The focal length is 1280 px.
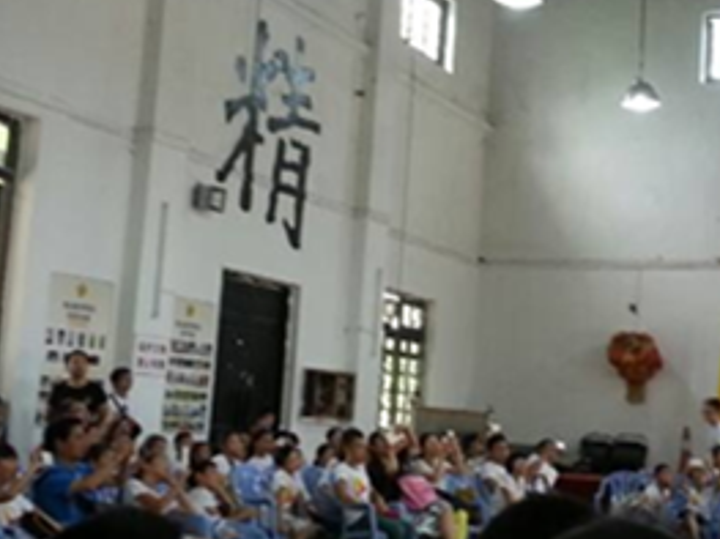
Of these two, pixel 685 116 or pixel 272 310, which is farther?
pixel 685 116

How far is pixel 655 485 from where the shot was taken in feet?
29.1

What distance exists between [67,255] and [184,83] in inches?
55.9

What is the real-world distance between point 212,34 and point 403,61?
2586 mm

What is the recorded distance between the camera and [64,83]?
7.47 meters

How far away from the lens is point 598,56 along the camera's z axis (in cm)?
1201

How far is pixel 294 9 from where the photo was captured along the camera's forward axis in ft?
30.8

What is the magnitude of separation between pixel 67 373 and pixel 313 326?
258 centimetres

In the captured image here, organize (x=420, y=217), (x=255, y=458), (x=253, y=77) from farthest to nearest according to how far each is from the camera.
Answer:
(x=420, y=217)
(x=253, y=77)
(x=255, y=458)

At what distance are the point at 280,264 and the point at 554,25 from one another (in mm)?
4486

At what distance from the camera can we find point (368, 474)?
7966mm

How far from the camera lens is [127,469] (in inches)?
232

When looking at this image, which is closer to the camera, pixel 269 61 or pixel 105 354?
pixel 105 354

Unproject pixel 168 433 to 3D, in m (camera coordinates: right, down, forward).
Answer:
(-1.16, 1.00, 8.11)

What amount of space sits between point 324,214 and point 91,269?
2553 mm

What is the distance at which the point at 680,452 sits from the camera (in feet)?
36.4

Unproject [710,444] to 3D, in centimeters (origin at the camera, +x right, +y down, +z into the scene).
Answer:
(302, 151, 1083)

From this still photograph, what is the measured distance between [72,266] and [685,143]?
20.4ft

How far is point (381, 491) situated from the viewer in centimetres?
799

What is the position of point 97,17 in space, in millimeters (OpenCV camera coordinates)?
(-1526, -1483, 7696)

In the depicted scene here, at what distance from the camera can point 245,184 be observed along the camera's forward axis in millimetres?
8858

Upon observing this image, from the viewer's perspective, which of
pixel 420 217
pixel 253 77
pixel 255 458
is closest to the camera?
pixel 255 458
